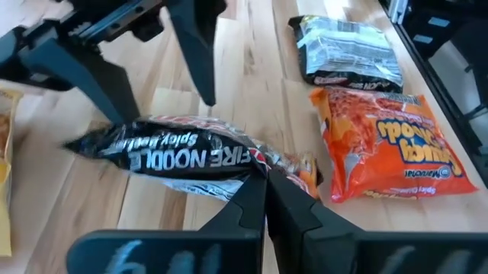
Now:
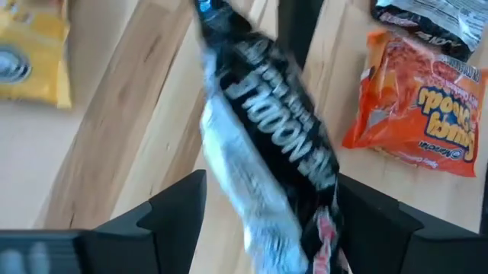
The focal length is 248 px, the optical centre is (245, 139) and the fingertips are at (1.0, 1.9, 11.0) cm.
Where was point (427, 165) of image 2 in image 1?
[425, 193]
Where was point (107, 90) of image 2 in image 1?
[60, 221]
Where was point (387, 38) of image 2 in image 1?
[327, 93]
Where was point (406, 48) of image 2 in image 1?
[347, 95]
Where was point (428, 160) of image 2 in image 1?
[424, 188]
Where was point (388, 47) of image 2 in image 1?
[331, 99]
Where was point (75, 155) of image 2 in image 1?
out of view
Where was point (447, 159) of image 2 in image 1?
[439, 180]
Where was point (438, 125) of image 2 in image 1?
[412, 150]
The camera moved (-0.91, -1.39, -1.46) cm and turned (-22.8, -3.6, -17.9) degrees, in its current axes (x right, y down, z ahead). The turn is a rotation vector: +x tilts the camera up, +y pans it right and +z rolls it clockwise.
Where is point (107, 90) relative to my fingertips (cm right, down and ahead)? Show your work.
Same point in image 1: (60, 221)
Lens distortion: small
Corrected for the turn = (60, 221) rotated by (22.8, 3.6, 17.9) degrees = (84, 65)
Shift in y = 65 - 90 = -25 px
Pixels from centre = 65 - 139 = -74 px
Depth = (focal length × move down - pixels from centre × move ahead) / shift = (248 × (-1.39) - (-74) × (-1.46)) / (-25) = (-344.72 - 108.04) / (-25) = -452.76 / (-25) = 18.1 cm
Right of the camera = (x - centre x) × depth / focal length = (107 - 245) × 18.1 / 248 = -10.1 cm
Down from the camera = (y - centre y) × depth / focal length = (90 - 139) × 18.1 / 248 = -3.6 cm
Offset = (right, down, depth) - fingertips = (-10.1, -3.6, 18.1) - (1.0, 1.9, 11.0) = (-11.1, -5.5, 7.1) cm
Between the fingers? no
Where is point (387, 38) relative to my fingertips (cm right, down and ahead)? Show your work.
Same point in image 1: (327, 93)
Lens distortion: small
Corrected for the turn = (327, 93) rotated by (22.8, 3.6, 17.9) degrees = (388, 13)
Shift in y = 13 - 38 = -25 px
Pixels from centre = 13 - 139 = -126 px
Depth = (focal length × move down - pixels from centre × move ahead) / shift = (248 × (-1.39) - (-126) × (-1.46)) / (-25) = (-344.72 - 183.96) / (-25) = -528.68 / (-25) = 21.1 cm
Right of the camera ≈ 12.2 cm
Down from the camera ≈ -8.7 cm
Offset = (right, down, depth) - fingertips = (12.2, -8.7, 21.1) - (1.0, 1.9, 11.0) = (11.2, -10.6, 10.1) cm
Between the fingers? no
